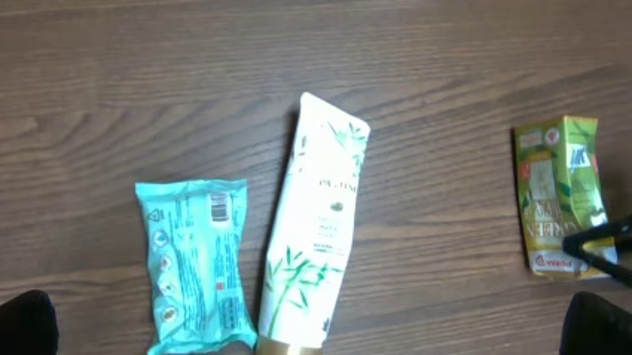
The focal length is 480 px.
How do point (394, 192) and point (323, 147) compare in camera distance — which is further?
point (394, 192)

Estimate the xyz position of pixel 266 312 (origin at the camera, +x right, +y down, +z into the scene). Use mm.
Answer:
(-36, 98, 357)

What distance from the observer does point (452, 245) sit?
0.425m

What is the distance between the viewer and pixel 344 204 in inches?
14.76

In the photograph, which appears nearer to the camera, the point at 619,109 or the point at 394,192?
the point at 394,192

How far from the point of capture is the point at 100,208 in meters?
0.370

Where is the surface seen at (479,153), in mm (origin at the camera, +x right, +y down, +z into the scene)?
(148, -22, 442)

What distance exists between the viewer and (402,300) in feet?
1.343

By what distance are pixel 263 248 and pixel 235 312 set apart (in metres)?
0.056

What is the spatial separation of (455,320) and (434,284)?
0.112ft

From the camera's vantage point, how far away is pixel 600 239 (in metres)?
0.375

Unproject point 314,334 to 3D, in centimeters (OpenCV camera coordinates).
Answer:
(-0.1, 11.2, 35.2)

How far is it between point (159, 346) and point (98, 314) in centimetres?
5.5

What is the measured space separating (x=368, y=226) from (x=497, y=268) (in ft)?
0.401

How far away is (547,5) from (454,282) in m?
0.292

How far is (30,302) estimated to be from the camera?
8.9cm

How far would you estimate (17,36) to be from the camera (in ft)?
1.223

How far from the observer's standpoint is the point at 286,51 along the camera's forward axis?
41.7 centimetres

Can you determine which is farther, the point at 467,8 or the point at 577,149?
the point at 467,8

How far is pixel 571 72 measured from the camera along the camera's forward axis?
0.473 meters

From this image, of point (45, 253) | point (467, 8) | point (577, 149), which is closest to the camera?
point (45, 253)

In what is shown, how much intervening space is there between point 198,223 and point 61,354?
13.6 centimetres

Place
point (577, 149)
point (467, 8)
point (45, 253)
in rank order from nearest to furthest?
point (45, 253) → point (577, 149) → point (467, 8)
